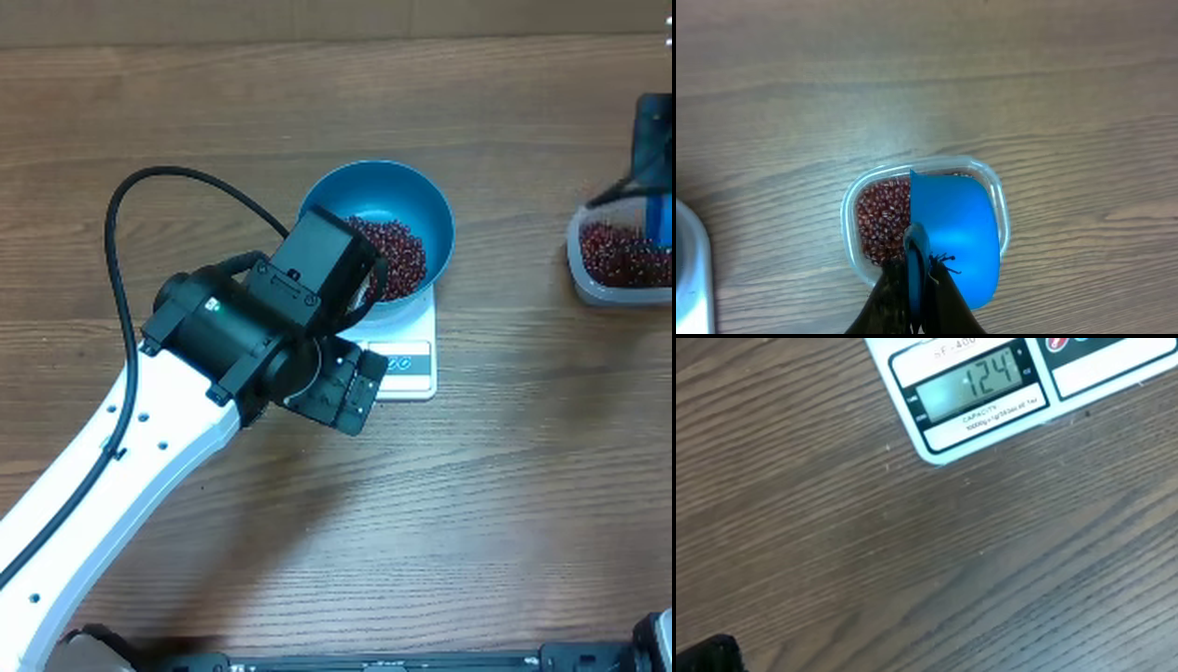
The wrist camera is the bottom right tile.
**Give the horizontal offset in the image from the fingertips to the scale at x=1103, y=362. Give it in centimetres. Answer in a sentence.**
Measured left/right from the fingertips, the scale at x=1103, y=362 sits 6.2 centimetres right.

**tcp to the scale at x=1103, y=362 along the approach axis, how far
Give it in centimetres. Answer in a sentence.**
Projected onto the approach axis, the distance from the fingertips to the scale at x=1103, y=362 comes to 18.6 centimetres.

